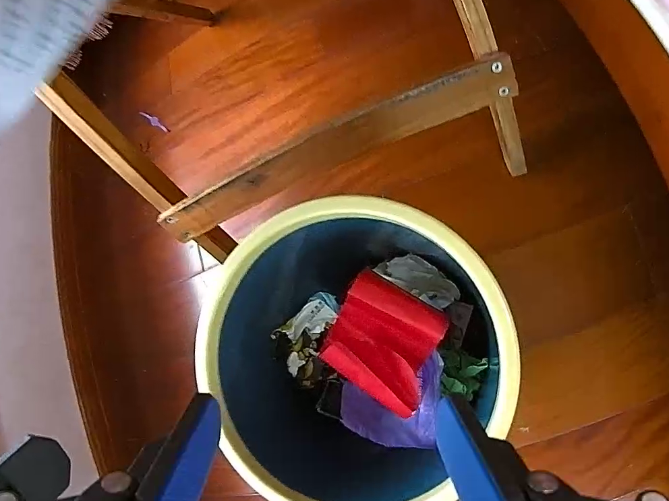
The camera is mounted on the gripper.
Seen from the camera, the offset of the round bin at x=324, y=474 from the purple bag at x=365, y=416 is 35 mm to the left, 46 mm down and 20 mm back.
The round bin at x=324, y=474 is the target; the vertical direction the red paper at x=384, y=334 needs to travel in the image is down.
